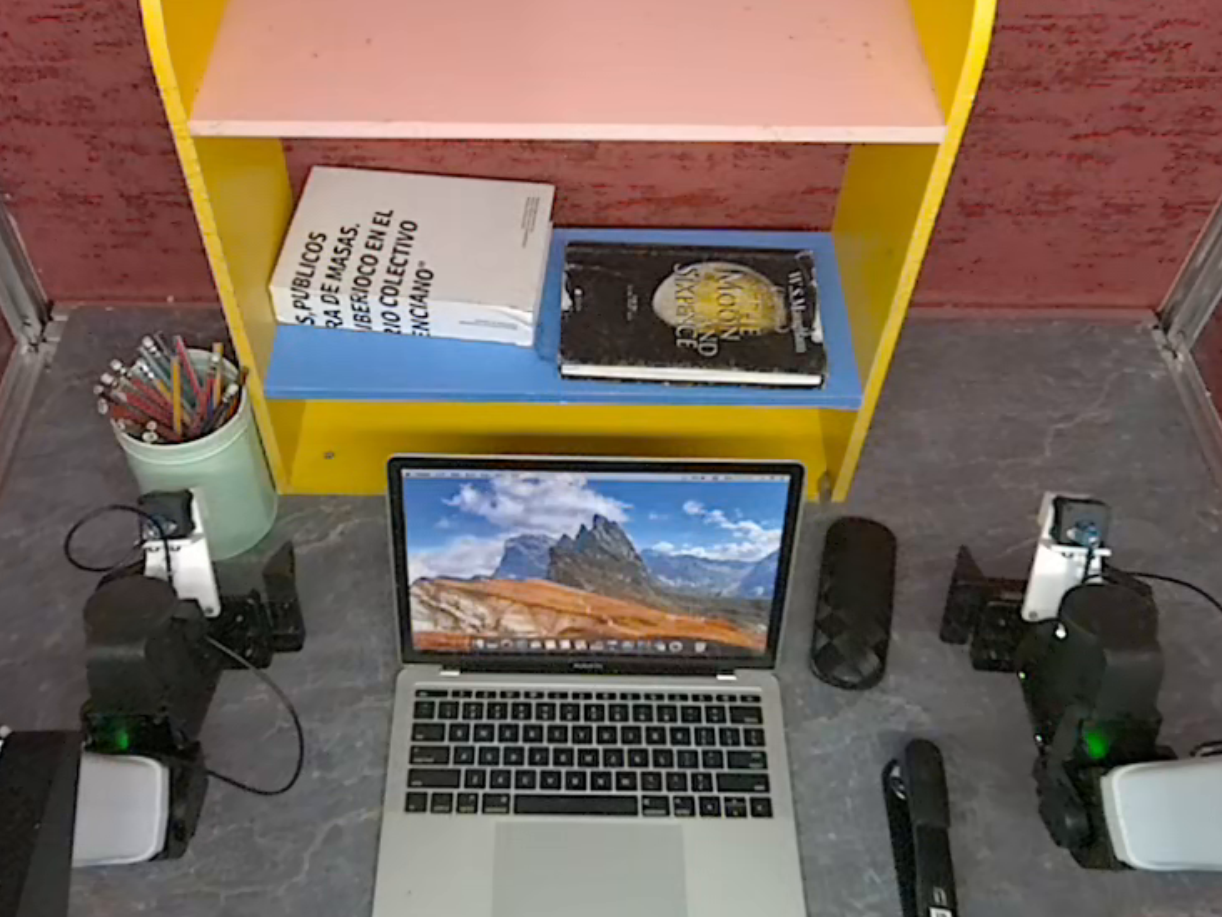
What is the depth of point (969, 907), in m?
0.867
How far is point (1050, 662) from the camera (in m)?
0.763
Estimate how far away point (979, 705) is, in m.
0.967
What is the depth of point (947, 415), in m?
1.155
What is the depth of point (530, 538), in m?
0.899
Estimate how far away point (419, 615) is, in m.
0.941
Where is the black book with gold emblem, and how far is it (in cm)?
(690, 316), 100.9 cm
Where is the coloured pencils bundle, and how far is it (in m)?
(171, 390), 0.967 m
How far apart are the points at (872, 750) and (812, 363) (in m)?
0.307
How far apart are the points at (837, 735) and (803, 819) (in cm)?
7.9
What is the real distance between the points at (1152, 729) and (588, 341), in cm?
48.9
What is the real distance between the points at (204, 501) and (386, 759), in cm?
24.4
